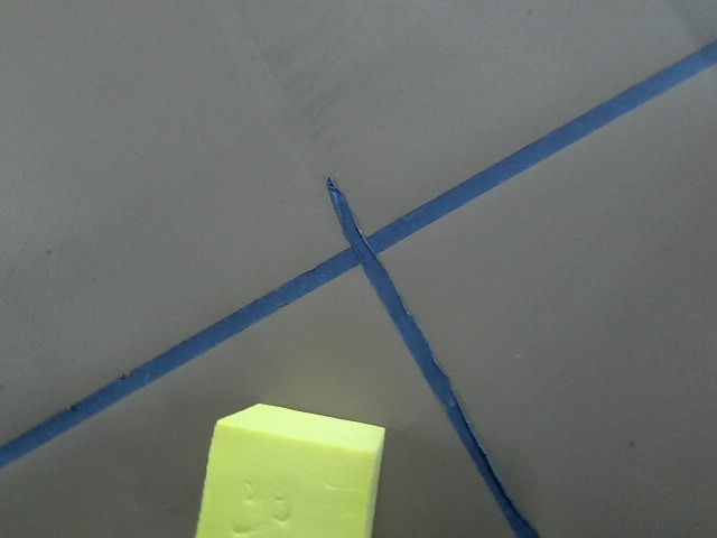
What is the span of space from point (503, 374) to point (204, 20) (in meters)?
0.24

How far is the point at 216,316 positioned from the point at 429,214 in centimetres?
11.5

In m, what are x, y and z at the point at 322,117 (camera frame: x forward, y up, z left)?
(0.263, 0.078, 0.019)

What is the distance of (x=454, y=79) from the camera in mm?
259

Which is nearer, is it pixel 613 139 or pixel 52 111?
pixel 613 139

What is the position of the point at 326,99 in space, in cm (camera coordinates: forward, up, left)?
(26.4, 8.7, 1.6)

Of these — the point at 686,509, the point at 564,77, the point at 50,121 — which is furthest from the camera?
the point at 50,121

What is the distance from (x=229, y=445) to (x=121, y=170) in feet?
0.52

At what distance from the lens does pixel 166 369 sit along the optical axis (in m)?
0.25

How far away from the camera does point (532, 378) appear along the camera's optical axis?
23.8 centimetres

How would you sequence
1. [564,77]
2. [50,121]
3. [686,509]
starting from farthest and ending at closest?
[50,121]
[564,77]
[686,509]

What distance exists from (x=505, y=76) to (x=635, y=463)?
0.19 m

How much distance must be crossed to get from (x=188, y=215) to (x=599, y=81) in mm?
213

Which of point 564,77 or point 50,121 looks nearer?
point 564,77

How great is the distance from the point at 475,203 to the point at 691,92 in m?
0.12

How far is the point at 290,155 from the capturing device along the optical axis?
26.2 cm

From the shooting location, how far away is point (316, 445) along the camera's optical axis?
187 mm

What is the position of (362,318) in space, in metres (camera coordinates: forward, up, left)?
(0.249, -0.022, -0.002)

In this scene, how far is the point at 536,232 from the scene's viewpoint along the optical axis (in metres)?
0.25

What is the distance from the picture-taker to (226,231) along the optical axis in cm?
26.0

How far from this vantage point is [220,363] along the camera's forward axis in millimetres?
252

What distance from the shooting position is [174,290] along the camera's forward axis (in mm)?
259
